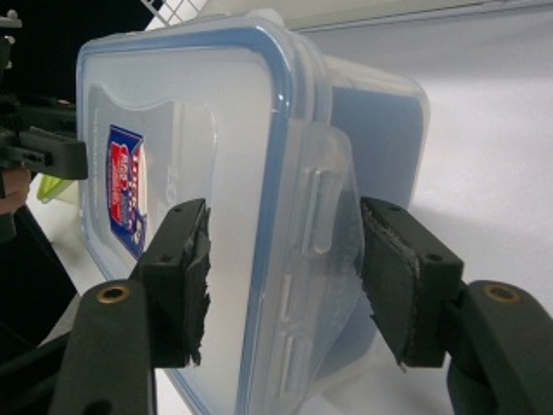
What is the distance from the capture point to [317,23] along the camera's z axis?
287mm

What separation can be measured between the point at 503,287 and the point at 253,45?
2.88 inches

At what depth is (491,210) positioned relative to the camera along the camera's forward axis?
0.525 feet

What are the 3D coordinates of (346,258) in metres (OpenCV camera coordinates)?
(0.018, 0.014, 0.101)

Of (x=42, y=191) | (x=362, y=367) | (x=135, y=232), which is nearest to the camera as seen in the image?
(x=362, y=367)

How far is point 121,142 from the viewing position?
198 millimetres

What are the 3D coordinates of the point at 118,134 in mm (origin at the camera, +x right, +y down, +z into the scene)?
(-87, -40, 201)

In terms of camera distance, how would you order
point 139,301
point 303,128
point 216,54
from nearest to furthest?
1. point 139,301
2. point 303,128
3. point 216,54

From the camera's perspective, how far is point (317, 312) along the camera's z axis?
99 mm

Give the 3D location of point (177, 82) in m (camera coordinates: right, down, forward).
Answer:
(-0.038, -0.047, 0.140)

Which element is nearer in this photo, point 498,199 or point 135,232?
point 498,199

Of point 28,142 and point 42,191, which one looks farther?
point 42,191

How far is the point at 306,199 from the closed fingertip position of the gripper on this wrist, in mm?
27

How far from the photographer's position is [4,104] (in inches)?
9.77

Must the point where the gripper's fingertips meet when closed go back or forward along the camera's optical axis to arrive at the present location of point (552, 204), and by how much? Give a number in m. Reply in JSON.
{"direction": "forward", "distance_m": 0.036}

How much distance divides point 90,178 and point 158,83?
11.4 centimetres

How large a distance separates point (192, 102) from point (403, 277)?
3.51 inches

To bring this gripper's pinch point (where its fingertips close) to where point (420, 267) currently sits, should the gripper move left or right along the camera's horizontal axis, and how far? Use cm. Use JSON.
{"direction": "right", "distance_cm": 2.6}

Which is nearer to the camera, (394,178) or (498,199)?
(394,178)

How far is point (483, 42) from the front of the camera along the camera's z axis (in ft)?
0.664

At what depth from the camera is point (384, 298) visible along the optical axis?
0.287ft

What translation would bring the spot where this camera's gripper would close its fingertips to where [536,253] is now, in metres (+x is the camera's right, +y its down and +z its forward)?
(0.094, 0.010, 0.031)

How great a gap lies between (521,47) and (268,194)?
0.175 m

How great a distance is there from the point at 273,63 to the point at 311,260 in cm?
4.7

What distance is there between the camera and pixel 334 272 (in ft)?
0.324

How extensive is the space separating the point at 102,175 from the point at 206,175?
0.134m

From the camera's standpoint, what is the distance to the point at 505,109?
0.178 m
